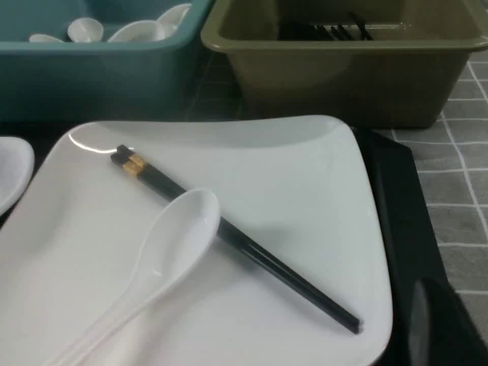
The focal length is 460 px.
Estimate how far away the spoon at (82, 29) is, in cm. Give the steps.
Actual size: about 4.2 cm
Opposite edges: (67, 29), (103, 29)
Size in the image = 103 - 67 = 36 px
Depth = focal length * actual size / size in the image = 460 * 4.2 / 36 = 53.7 cm
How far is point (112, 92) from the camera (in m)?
0.389
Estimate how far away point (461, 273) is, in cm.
28.6
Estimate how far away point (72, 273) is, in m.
0.294
